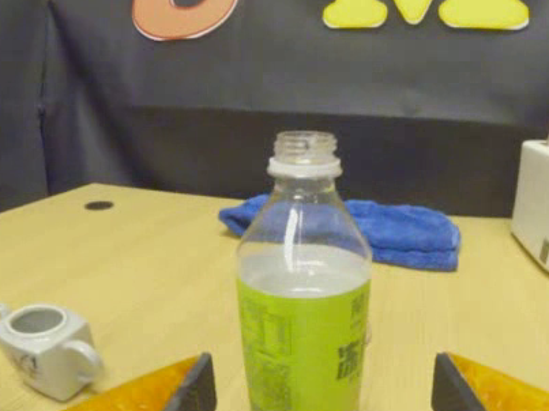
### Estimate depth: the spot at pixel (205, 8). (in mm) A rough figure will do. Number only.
839

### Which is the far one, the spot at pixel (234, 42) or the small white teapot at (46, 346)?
spot at pixel (234, 42)

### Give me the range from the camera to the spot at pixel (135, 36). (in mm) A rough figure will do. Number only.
943

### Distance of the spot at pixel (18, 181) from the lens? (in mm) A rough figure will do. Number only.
1093

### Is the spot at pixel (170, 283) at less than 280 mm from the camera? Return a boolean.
False

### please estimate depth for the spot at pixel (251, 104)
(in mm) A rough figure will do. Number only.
812

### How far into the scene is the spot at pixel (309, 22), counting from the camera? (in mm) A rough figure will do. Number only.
727

